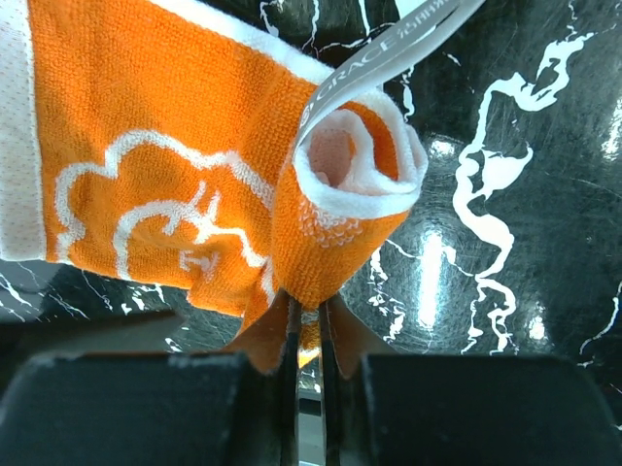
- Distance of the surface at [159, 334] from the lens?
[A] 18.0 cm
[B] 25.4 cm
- [A]
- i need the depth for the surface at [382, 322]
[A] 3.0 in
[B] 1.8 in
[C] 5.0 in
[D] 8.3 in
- [D]
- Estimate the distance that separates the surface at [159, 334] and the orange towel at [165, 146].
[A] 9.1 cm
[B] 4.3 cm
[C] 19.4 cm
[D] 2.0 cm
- [A]
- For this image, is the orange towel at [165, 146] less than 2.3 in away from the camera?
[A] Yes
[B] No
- [B]
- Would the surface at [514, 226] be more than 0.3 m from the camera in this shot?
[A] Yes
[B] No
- [B]
